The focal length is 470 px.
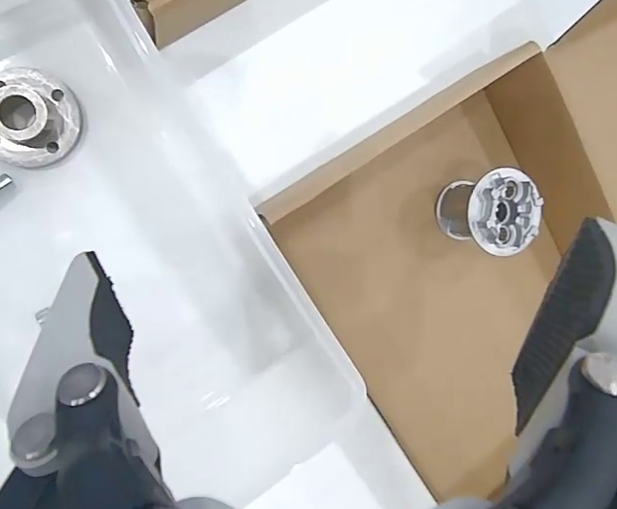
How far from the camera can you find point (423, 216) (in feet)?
1.108

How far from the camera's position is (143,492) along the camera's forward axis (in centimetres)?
7.2

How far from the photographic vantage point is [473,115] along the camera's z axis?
0.332 m

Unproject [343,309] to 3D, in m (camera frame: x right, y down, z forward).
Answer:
(0.023, 0.041, 0.334)

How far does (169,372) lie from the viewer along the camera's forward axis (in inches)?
12.62

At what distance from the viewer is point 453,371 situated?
1.202 ft

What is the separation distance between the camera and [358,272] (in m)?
0.332

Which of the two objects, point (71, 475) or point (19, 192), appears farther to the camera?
point (19, 192)

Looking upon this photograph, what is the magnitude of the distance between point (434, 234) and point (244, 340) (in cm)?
15.3

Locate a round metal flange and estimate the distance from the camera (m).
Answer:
[26, 115], 0.268 m

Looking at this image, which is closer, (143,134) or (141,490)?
(141,490)

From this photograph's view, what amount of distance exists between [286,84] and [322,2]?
0.062 meters

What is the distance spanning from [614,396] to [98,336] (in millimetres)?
96

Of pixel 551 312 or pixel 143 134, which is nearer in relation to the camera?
pixel 551 312

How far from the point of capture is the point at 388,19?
31.0 centimetres

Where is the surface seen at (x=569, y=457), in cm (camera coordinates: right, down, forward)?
(3.8, 3.0, 6.8)

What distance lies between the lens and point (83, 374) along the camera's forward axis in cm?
9.0

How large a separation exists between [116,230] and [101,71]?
0.095 m
